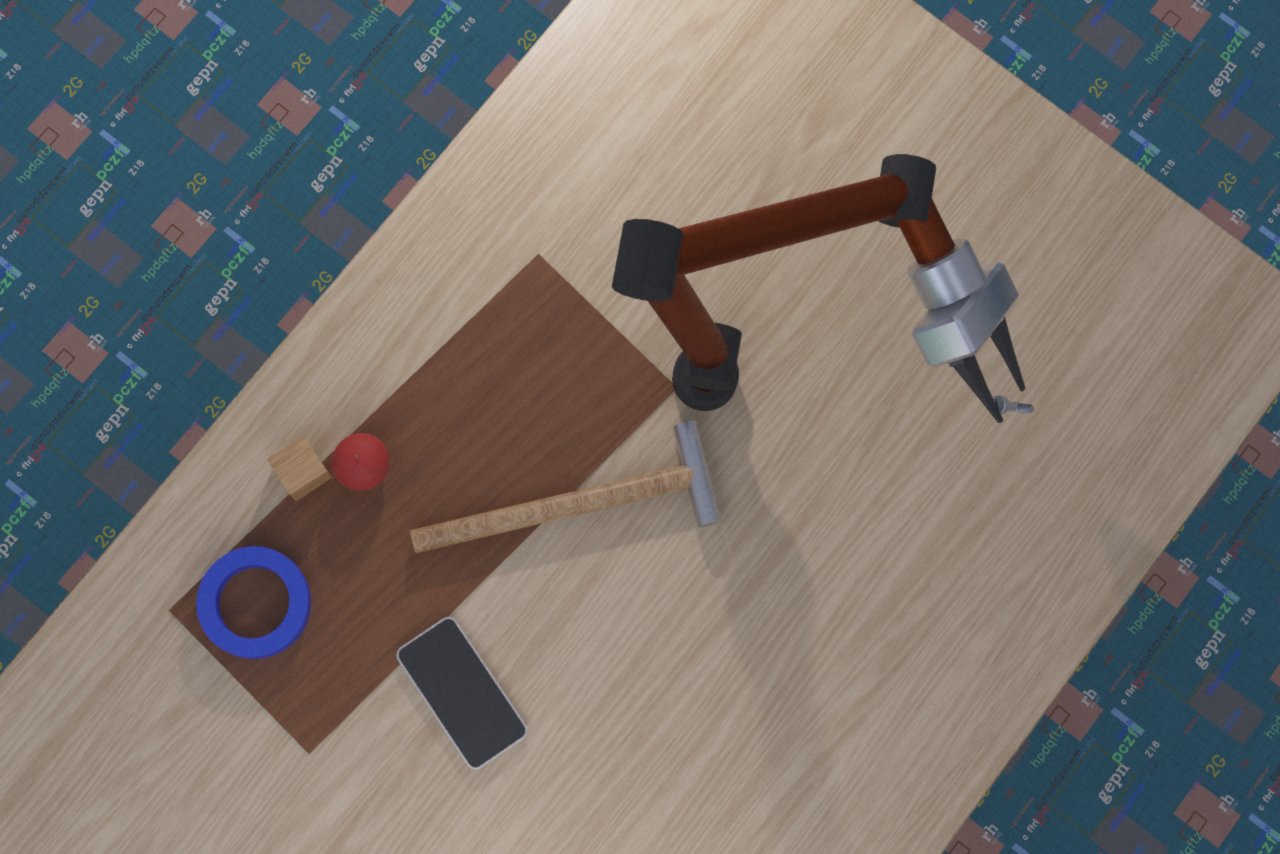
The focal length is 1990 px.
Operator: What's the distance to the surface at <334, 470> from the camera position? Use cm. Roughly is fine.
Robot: 206 cm.
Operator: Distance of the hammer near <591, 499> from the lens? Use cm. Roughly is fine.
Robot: About 207 cm.
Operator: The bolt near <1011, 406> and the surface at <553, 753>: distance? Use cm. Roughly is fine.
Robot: Roughly 59 cm in a straight line.
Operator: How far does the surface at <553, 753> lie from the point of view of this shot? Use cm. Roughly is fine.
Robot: Looks like 205 cm.
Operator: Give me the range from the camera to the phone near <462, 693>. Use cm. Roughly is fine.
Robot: About 205 cm from the camera.
